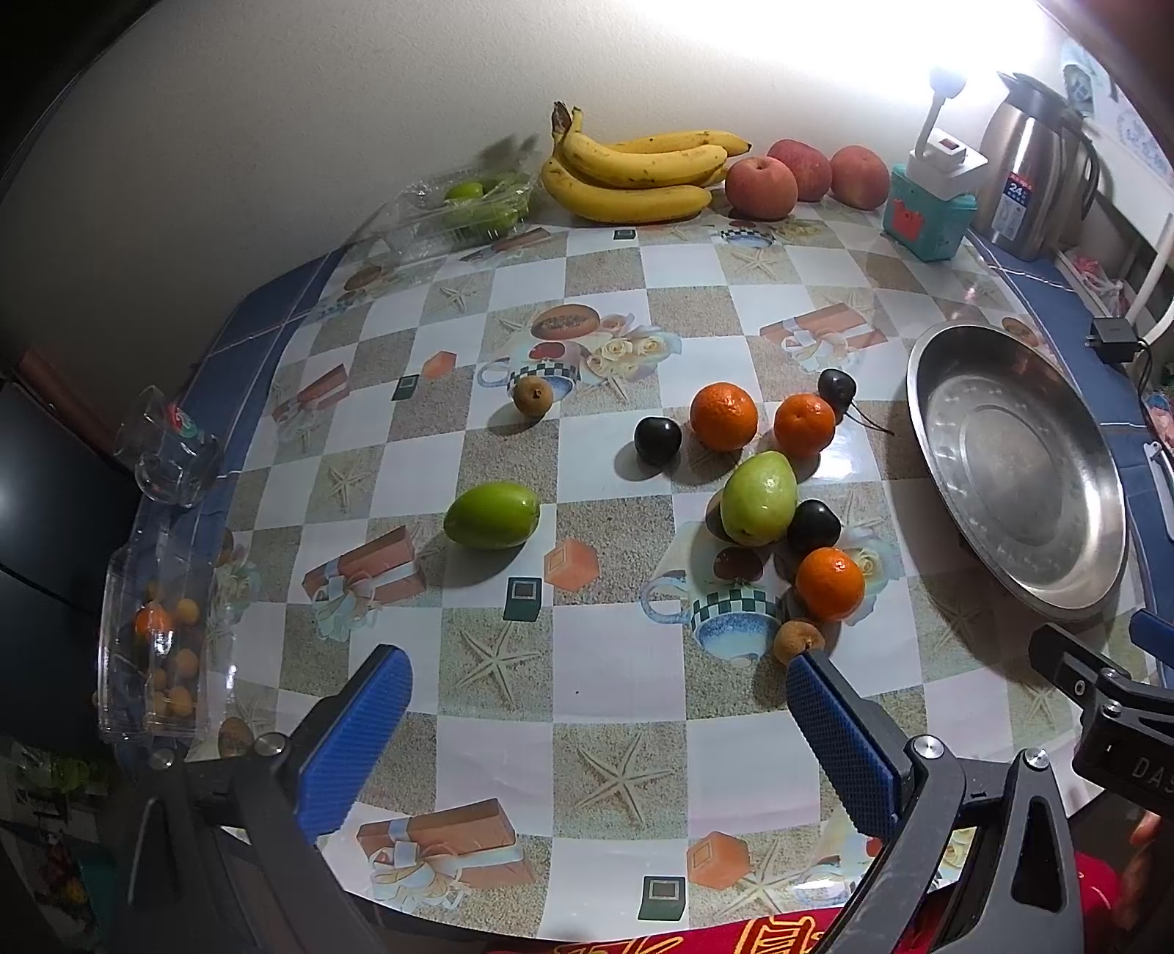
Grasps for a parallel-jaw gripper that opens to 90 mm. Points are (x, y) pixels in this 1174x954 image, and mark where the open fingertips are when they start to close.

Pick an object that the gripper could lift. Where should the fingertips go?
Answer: [[677, 434], [763, 419]]

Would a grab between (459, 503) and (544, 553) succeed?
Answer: Yes

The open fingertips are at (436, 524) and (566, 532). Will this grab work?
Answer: Yes

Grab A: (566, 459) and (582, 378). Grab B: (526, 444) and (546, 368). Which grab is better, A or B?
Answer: B

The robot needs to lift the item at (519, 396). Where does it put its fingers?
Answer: [[504, 418], [569, 390]]

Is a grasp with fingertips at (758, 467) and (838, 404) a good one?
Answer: No

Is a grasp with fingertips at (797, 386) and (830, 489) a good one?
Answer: Yes

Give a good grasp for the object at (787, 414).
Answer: [[757, 393], [846, 478]]

